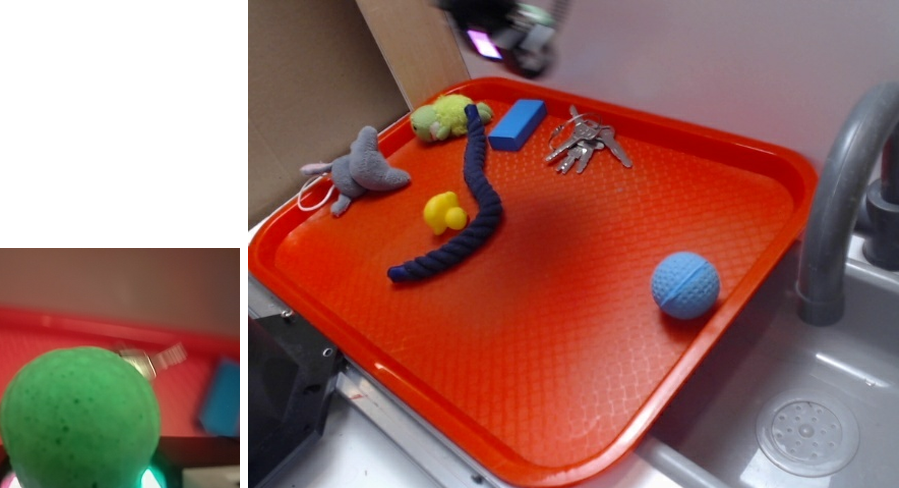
Distance of the point at 230,404 from the lens? In inches, please. No need to be exact.
=> Roughly 8 in.
What's the camera depth reading for the point at 188,386? In inches, please. No need to be exact.
=> Roughly 9 in.
Need depth of the point at 36,343 from the camera. In inches, please. No need to be exact.
=> Roughly 8 in.
Let me know the depth of the point at 169,421. In inches, please. No need to be exact.
=> Roughly 8 in.
distance from the point at 21,331 to the point at 169,421? In inches, please. No need to be exact.
=> Roughly 6 in.
